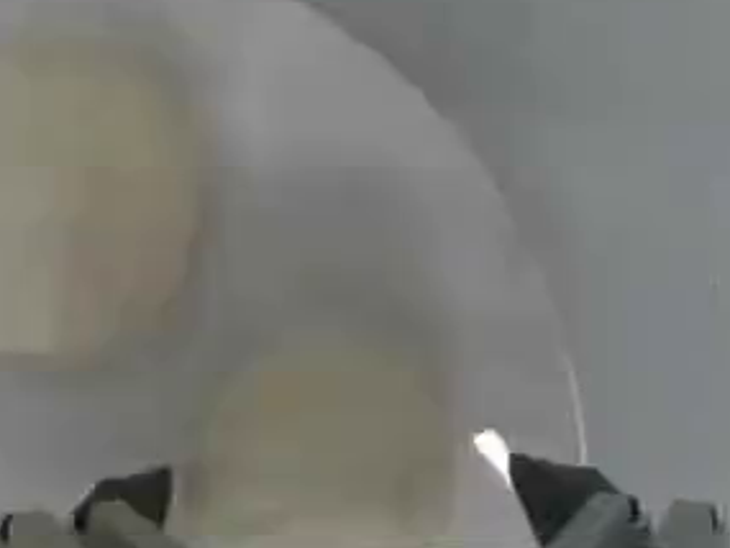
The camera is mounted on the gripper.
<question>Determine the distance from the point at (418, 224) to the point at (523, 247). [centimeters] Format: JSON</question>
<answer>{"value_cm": 4.5}</answer>
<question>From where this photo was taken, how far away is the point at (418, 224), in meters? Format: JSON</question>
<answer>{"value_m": 0.248}</answer>
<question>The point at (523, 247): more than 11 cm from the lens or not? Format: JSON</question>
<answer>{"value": true}</answer>
